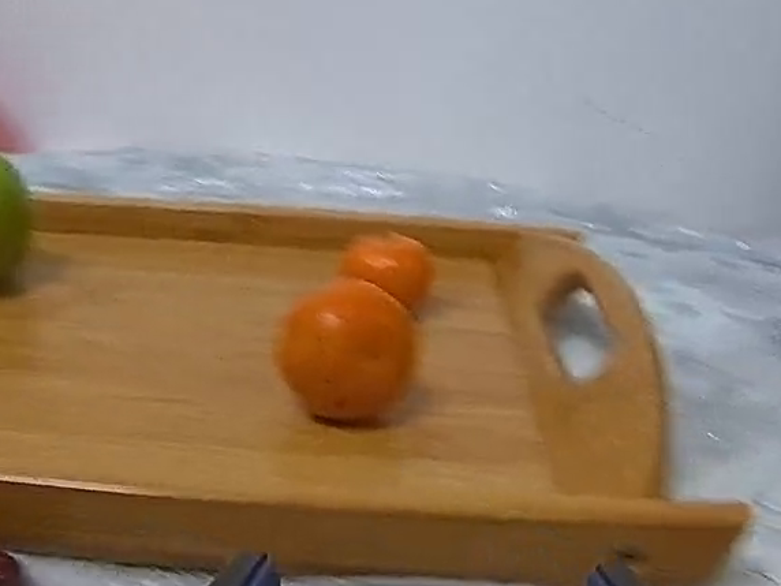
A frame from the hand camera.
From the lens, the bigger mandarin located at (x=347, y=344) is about 0.298 m away.
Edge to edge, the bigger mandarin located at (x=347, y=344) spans 0.042 m.
